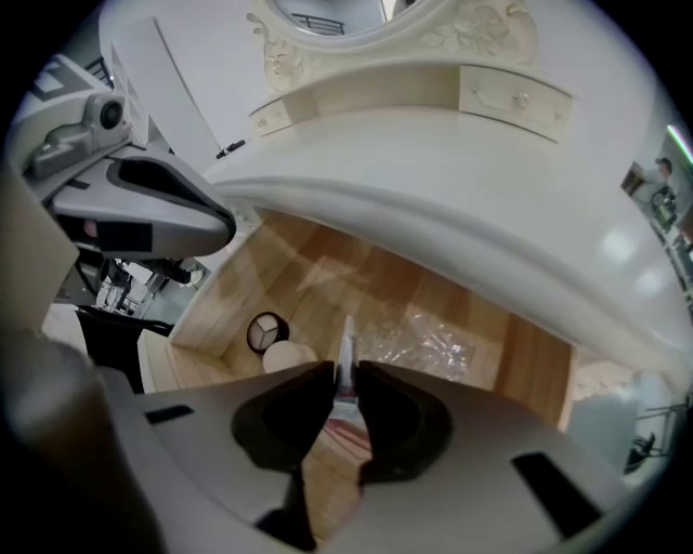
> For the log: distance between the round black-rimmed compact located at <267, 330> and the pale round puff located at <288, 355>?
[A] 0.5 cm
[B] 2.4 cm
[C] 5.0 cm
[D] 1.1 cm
[C] 5.0 cm
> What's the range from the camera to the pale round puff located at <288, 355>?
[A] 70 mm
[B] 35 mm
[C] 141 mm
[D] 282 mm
[C] 141 mm
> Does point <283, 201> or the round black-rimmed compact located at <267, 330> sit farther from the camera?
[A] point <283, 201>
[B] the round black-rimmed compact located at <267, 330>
[B] the round black-rimmed compact located at <267, 330>
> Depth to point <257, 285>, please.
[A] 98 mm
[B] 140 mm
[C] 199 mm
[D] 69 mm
[C] 199 mm
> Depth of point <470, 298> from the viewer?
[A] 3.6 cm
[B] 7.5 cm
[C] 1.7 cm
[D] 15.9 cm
[D] 15.9 cm
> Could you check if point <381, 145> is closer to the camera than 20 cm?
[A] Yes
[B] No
[A] Yes
